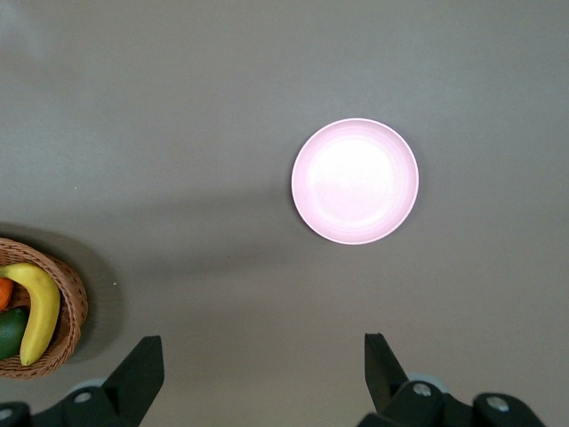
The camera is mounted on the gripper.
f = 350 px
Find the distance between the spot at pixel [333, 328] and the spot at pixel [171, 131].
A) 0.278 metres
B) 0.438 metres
B

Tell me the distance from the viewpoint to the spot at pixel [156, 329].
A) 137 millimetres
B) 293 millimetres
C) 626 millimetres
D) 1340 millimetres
C

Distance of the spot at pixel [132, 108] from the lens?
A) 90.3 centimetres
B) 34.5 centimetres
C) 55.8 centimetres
C

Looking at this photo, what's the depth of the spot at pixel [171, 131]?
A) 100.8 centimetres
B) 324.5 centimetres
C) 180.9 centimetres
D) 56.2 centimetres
D

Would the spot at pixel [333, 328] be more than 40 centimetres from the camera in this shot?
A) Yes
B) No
A

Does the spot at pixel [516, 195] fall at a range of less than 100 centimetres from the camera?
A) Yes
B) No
A

